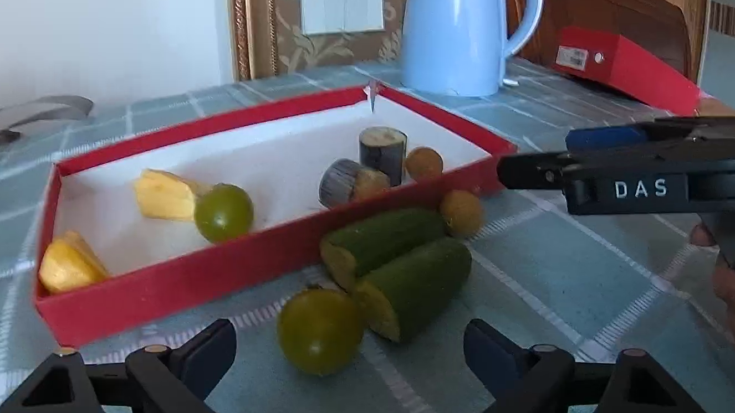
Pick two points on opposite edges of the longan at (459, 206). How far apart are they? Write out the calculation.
Physical size ≈ 2.9 cm
Endpoints: (453, 190), (472, 236)
Apparent size = √((472 - 453)² + (236 - 190)²) = 50 px
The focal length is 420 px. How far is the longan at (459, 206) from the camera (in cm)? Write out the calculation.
Distance = focal length · physical size / apparent size = 420 · 2.9 / 50 = 24.4 cm
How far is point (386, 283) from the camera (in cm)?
16.5
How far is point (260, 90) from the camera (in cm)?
55.5
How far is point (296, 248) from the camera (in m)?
0.21
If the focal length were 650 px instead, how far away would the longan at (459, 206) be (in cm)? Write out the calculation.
Distance = focal length · physical size / apparent size = 650 · 2.9 / 50 = 37.7 cm
